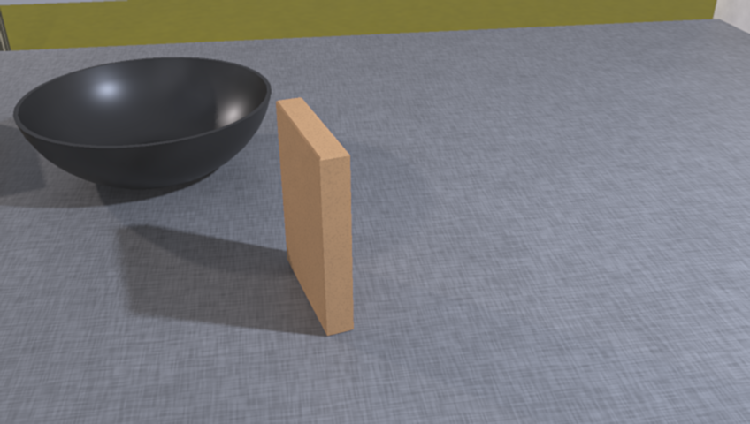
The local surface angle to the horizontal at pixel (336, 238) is 90°.
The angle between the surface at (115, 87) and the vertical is 27°.
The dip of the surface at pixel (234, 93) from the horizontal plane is 61°.
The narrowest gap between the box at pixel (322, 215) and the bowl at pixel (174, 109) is 7.9cm.
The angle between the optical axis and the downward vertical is 60°.
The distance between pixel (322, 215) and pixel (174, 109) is 29.3cm.
